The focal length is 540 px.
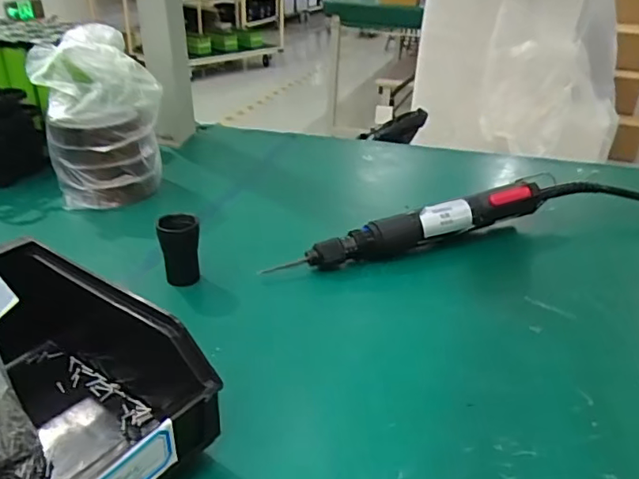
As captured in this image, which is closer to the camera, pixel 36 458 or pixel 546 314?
pixel 36 458

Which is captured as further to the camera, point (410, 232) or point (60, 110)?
point (60, 110)

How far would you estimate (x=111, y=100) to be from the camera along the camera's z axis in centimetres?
55.3

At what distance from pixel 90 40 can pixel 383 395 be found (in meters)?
0.467

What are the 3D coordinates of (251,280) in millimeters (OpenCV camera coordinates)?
(-56, 34, 441)

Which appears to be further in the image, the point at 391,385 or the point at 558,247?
the point at 558,247

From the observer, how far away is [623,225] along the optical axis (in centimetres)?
54.8

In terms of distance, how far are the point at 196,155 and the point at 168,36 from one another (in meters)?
0.151

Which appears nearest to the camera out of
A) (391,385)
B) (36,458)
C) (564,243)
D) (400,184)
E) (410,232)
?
(36,458)

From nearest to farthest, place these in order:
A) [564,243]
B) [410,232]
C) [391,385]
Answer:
[391,385], [410,232], [564,243]

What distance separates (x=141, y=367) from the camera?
35.1 centimetres

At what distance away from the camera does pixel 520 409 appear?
32.4 centimetres

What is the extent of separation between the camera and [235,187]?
0.630m

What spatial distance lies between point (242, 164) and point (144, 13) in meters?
0.216

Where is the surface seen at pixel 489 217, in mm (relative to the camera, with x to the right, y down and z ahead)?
(156, -20, 504)

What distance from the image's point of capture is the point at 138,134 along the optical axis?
0.562 metres

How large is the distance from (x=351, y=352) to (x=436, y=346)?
0.060m

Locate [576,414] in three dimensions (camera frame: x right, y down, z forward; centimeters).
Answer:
(14.9, 10.2, 31.9)

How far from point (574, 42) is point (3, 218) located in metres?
2.133

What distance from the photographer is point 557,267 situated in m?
0.483

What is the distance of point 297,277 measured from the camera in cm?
44.8

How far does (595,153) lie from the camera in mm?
2414

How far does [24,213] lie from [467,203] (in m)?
0.441
